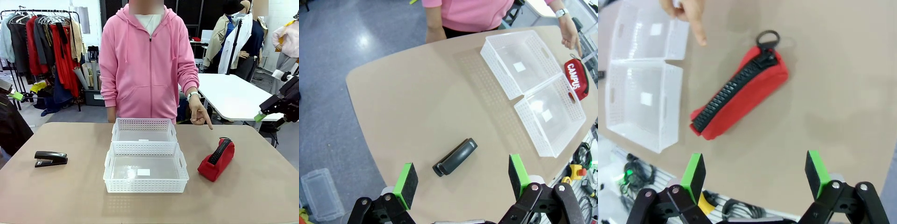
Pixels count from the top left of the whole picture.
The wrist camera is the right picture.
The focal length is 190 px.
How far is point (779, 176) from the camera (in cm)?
37.8
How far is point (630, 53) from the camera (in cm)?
53.5
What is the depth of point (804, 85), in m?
0.354
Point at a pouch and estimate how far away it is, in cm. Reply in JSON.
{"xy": [738, 94], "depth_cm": 30.6}
